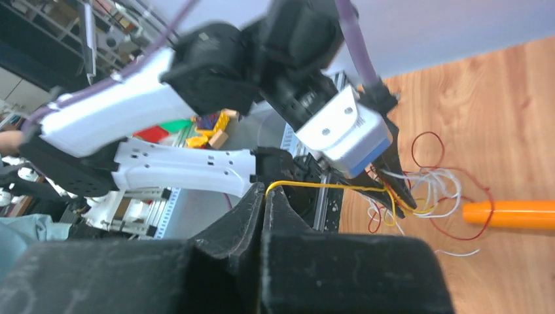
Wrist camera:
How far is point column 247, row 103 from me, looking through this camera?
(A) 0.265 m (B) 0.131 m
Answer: (A) 0.265 m
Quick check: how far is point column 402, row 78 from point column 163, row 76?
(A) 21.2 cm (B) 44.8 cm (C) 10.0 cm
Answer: (B) 44.8 cm
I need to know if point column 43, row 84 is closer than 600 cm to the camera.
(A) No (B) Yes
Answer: (B) Yes
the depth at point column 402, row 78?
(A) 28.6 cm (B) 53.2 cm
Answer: (B) 53.2 cm
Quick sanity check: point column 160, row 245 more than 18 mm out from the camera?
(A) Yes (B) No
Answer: (A) Yes
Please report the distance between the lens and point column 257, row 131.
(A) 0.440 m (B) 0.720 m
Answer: (B) 0.720 m
